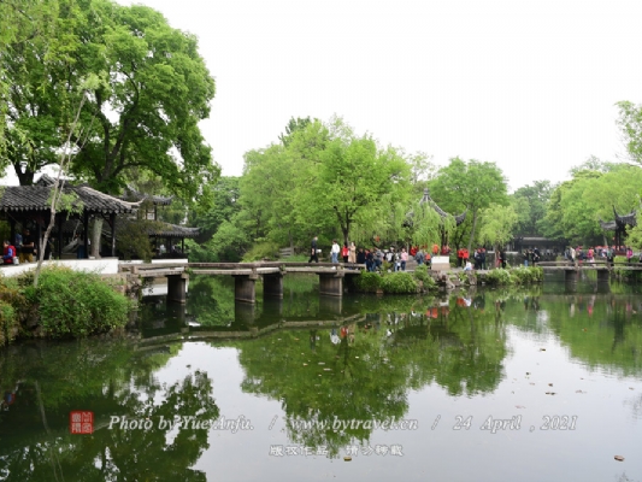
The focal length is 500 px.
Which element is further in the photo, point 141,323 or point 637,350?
point 141,323

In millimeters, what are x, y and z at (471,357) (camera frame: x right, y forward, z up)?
(3431, 11315, -2647)

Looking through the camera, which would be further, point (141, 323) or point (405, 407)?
point (141, 323)

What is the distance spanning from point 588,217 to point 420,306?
36027 millimetres

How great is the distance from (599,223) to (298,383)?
140ft

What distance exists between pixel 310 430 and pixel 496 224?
100 ft

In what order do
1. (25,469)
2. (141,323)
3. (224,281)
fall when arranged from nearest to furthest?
(25,469), (141,323), (224,281)

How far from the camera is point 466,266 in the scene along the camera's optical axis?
1117 inches

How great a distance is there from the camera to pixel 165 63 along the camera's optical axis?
783 inches

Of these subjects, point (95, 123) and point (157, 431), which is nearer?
point (157, 431)

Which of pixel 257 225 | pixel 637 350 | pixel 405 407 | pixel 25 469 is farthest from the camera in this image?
pixel 257 225

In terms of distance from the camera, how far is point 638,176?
4176 centimetres

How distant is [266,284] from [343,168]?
7.25m

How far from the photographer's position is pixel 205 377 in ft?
32.5

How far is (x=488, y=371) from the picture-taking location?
1008 centimetres

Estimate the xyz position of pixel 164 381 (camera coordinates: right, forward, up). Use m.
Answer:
(-2.99, 9.64, -2.68)

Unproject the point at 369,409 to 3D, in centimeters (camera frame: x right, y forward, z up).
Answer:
(76, 788, -265)

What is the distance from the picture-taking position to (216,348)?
41.2 feet

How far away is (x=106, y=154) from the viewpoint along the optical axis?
2078 cm

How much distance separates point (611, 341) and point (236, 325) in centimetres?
1070

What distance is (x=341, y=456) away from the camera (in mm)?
6417

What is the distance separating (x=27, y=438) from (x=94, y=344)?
5.67m

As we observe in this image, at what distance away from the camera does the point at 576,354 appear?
1167 centimetres
